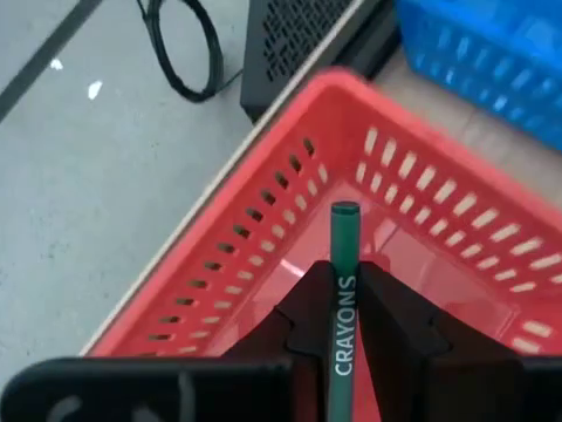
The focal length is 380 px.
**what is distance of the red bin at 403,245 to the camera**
Looking through the camera, the red bin at 403,245 is about 14.0 cm away.

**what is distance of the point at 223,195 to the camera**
Looking through the camera, the point at 223,195 is about 9.9 cm away.

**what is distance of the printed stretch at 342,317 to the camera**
Looking through the camera, the printed stretch at 342,317 is about 10.4 cm away.

